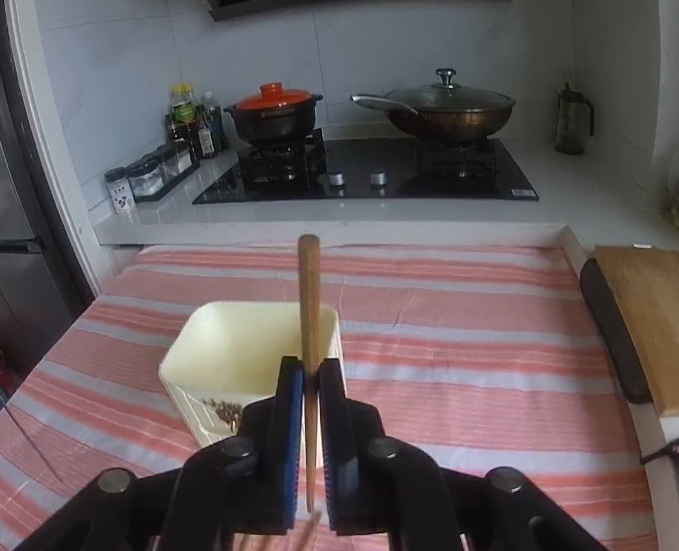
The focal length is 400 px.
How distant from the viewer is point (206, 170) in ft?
3.510

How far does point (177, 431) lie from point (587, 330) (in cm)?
56.6

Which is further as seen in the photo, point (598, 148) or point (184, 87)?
point (184, 87)

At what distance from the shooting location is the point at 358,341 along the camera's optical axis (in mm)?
536

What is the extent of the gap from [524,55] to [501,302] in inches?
33.11

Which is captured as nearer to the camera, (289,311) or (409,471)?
(409,471)

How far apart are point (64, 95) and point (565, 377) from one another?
1096mm

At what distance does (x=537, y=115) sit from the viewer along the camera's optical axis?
3.424ft

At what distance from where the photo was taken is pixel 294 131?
92.0cm

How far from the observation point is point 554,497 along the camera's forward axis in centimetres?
31.4

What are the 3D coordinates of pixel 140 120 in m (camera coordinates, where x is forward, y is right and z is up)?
(0.989, -0.570, 0.449)

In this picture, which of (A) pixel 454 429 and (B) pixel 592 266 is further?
(B) pixel 592 266

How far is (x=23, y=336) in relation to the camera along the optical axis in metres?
1.161

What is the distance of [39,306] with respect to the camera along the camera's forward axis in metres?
1.003

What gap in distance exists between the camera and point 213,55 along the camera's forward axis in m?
1.109

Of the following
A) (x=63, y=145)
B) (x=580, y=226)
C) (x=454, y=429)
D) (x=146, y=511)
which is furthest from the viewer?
(x=63, y=145)

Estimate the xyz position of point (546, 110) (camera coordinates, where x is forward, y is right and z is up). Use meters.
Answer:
(1.025, 0.641, 0.494)

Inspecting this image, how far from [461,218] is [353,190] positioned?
9.66 inches

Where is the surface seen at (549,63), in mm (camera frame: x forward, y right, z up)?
(947, 640, 617)

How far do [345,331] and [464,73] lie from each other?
897mm

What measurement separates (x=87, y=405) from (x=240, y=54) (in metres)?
1.102

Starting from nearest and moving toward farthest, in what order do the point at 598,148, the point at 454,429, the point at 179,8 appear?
1. the point at 454,429
2. the point at 598,148
3. the point at 179,8

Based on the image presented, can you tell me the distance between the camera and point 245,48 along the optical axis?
1090 mm
